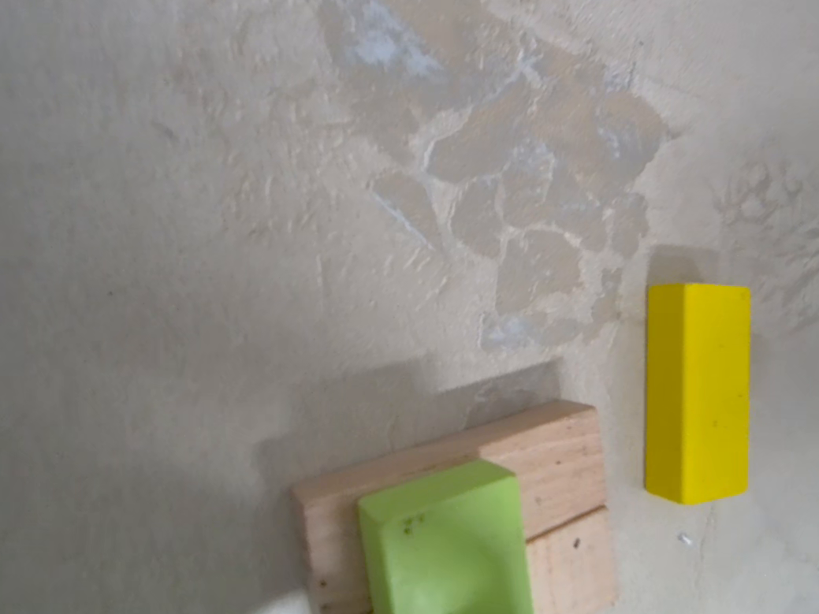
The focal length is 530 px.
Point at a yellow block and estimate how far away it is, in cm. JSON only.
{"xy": [695, 316], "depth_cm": 15.4}
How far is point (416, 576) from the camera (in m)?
0.096
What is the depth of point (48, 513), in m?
0.094
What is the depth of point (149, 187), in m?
0.101
